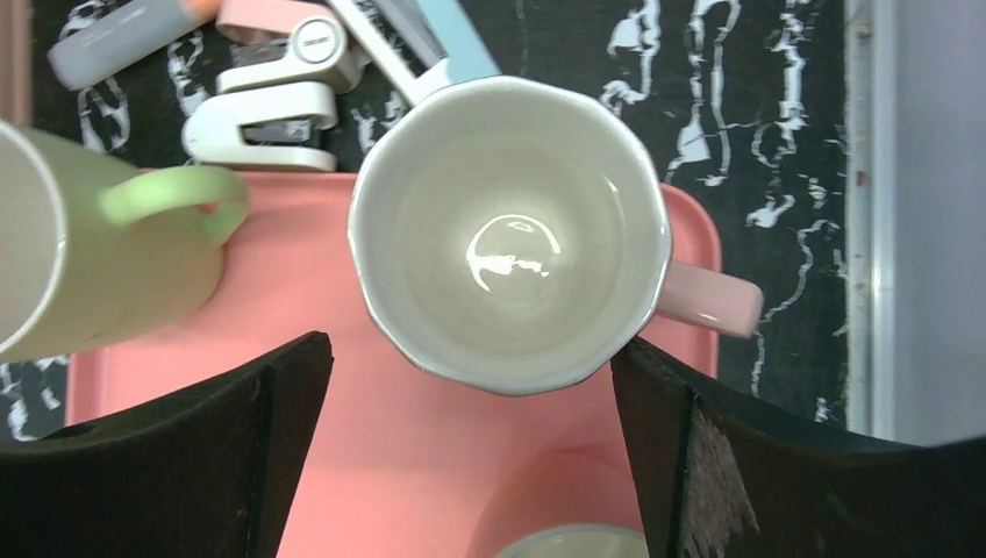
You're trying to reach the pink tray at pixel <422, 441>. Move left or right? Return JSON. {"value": "left"}
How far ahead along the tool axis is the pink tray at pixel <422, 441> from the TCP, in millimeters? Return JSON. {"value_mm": 16}
